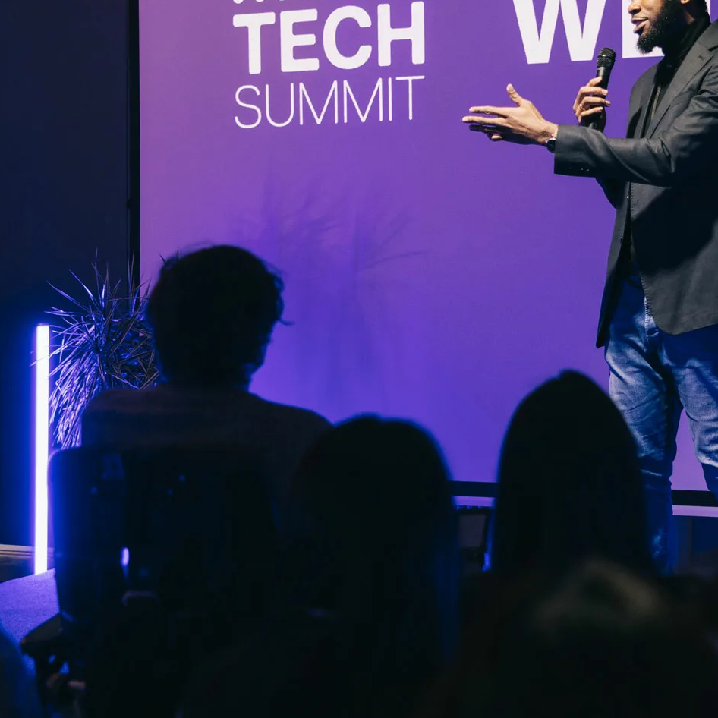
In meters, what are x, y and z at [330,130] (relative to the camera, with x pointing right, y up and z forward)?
(-0.11, 0.86, 5.90)

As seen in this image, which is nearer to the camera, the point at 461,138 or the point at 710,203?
the point at 710,203

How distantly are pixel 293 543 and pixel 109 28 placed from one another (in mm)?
4707

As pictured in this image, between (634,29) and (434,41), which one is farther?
(434,41)

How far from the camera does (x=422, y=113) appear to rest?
573 cm

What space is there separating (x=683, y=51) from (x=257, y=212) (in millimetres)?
2325

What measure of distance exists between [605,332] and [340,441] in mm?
2545

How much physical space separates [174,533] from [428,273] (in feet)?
11.2

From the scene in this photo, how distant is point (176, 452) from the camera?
2459 millimetres

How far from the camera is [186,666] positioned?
7.85 feet

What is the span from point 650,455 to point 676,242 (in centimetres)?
56

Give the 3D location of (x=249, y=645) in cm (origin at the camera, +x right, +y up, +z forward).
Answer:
(-11, -28, 158)

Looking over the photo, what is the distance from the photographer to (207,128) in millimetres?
6121

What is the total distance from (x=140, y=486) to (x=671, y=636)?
1870 millimetres

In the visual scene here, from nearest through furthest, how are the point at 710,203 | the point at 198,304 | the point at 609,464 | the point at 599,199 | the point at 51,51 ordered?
the point at 609,464, the point at 198,304, the point at 710,203, the point at 599,199, the point at 51,51

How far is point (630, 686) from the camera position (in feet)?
2.12

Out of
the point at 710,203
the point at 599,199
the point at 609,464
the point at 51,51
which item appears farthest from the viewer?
the point at 51,51

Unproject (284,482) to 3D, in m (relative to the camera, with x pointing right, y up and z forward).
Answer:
(-0.12, -0.20, 2.55)

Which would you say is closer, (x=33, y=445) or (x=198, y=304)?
(x=198, y=304)

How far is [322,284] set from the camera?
5.94 metres

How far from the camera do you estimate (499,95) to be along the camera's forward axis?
18.3 feet

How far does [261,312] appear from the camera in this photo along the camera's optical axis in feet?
8.93

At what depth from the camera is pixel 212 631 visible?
238 centimetres
